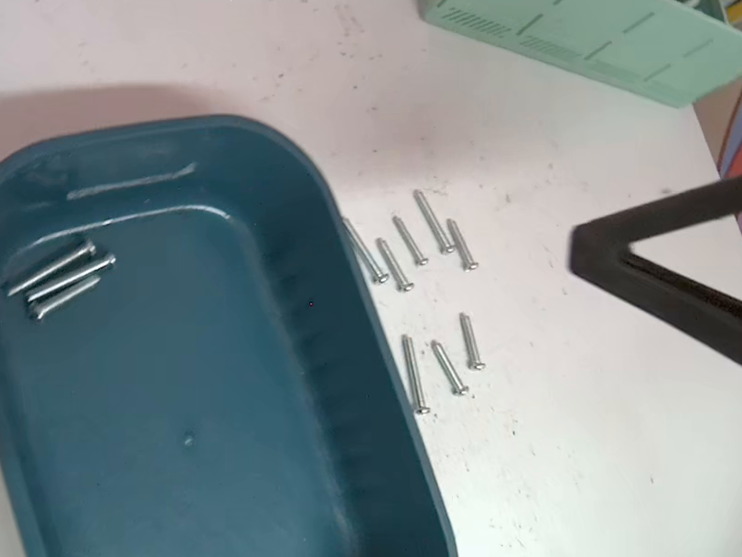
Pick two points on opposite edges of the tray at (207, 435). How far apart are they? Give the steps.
Physical size ≈ 16.4 cm
Edges: (20, 531), (407, 403)
Size in the image = √((407 − 20)² + (531 − 403)²) = 408 px
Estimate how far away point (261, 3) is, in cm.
37.9
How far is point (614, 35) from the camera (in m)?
0.475
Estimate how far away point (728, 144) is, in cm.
63.7
